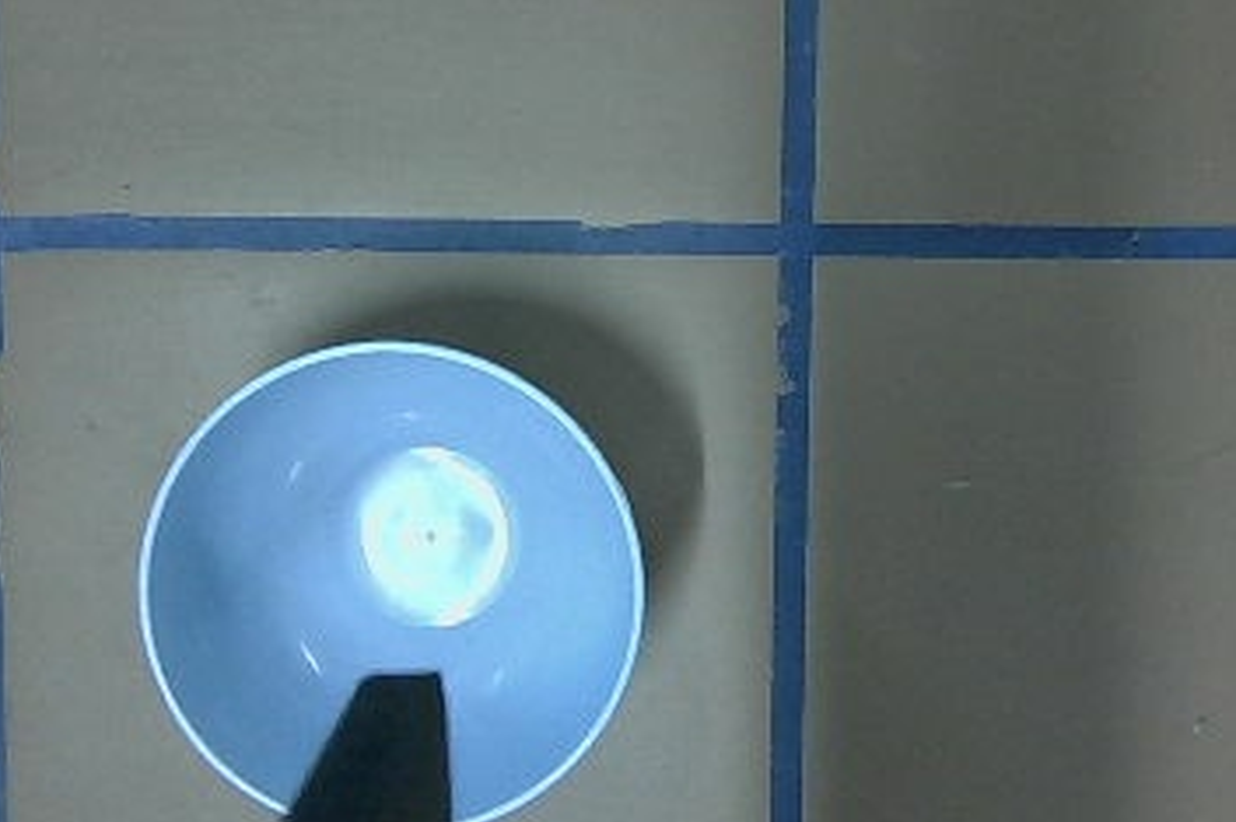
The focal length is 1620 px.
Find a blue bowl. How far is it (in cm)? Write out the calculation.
Pixel: (383, 505)
Endpoints: (141, 556), (643, 605)
Span in pixels = √((643 − 141)² + (605 − 556)²) = 504 px
Actual span ≈ 13.9 cm
Distance from the camera = focal length × actual span ÷ span in pixels = 1620 × 13.9 ÷ 504 = 44.7 cm
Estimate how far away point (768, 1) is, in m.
0.481
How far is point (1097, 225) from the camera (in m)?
0.486
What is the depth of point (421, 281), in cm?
49.0
